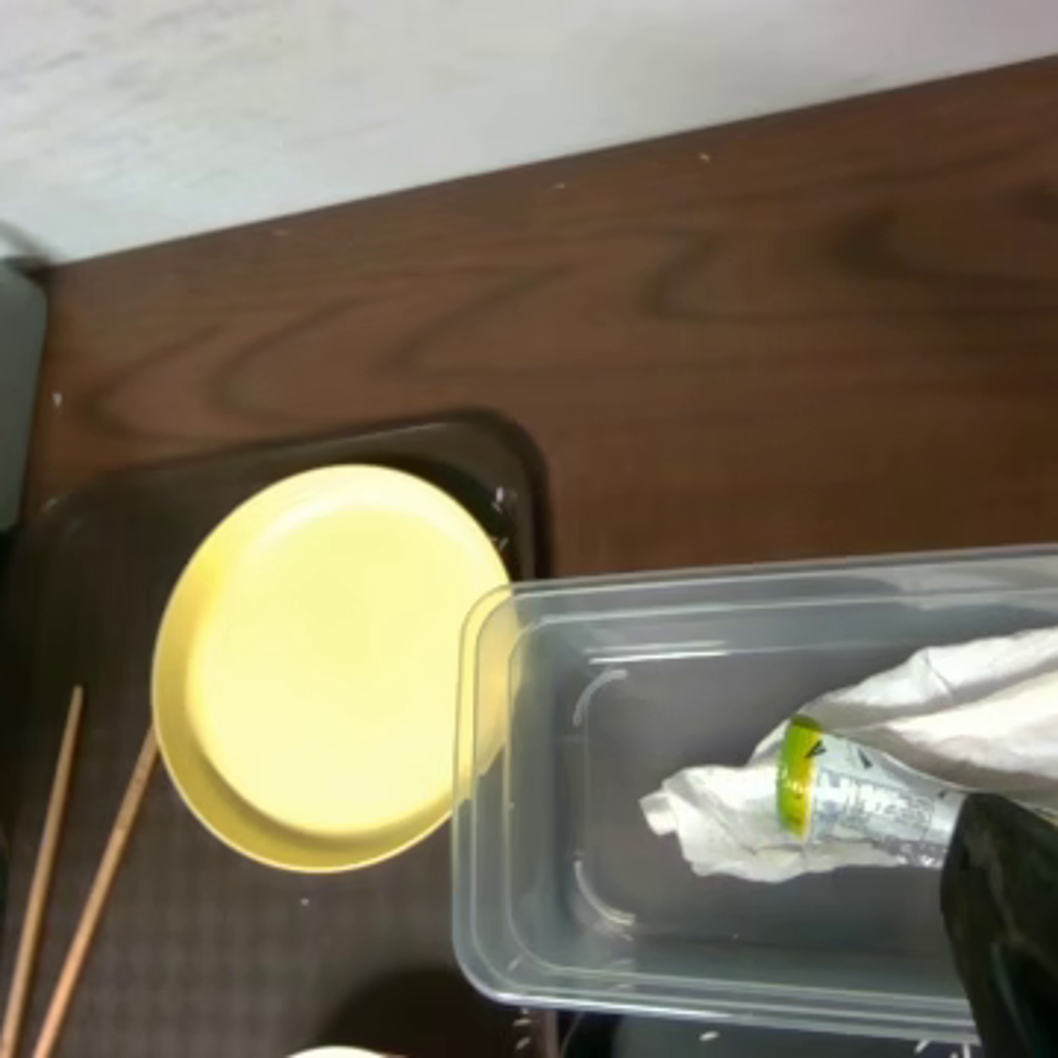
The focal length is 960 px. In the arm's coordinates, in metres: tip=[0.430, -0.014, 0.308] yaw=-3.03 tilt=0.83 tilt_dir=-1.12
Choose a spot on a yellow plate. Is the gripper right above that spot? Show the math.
Yellow plate: at (336, 583)
Going straight down, the gripper lands at: (737, 867)
Error right in the picture ~ -0.178 m
Error up in the picture ~ 0.130 m
Picture right, in the arm's axes = (cos(yaw), sin(yaw)) = (cos(-3.03), sin(-3.03)) = (-0.994, -0.111)
Picture up, in the arm's axes = (-sin(yaw), cos(yaw)) = (0.111, -0.994)
Move = error right * picture right + error up * picture up = -0.178 * (-0.994, -0.111) + 0.130 * (0.111, -0.994) = (0.191, -0.109) m
Target = tip + move = (0.430, -0.014) + (0.191, -0.109) = (0.621, -0.123) m
Length of the move = sqrt(0.191**2 + (-0.109)**2) = 0.220 m
Lined up (within 0.02 m)? 0.220 >= 0.02, so no
